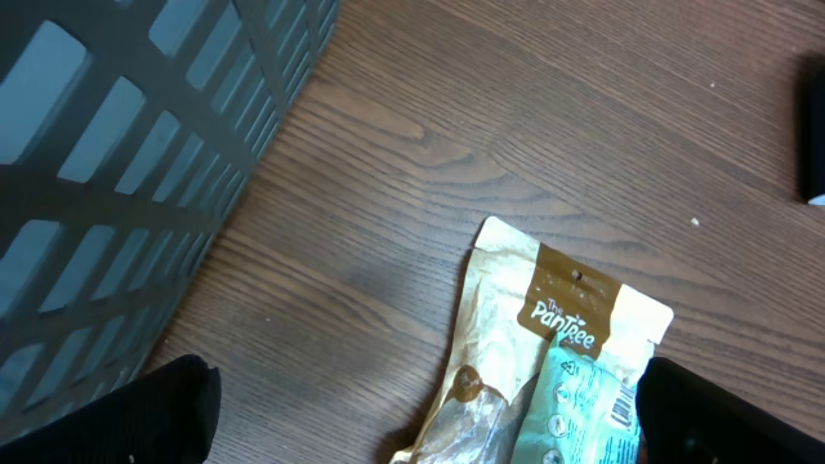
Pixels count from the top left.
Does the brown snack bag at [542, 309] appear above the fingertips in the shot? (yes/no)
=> Yes.
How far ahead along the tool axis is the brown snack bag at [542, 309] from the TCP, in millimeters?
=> Roughly 158 mm.
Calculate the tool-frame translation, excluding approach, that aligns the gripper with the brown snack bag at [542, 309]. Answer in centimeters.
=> It's 8.5 cm to the right and 9.7 cm down.
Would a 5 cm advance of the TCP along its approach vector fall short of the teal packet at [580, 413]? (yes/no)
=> yes
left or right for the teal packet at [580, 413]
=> Right, no doubt.
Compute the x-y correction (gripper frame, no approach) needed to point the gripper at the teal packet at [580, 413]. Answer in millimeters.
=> In the gripper frame, pointing the fingers straight at the teal packet at [580, 413] calls for a shift of 101 mm to the right and 137 mm down.
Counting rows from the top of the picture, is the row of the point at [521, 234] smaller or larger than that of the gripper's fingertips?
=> The row number is smaller for the point at [521, 234].
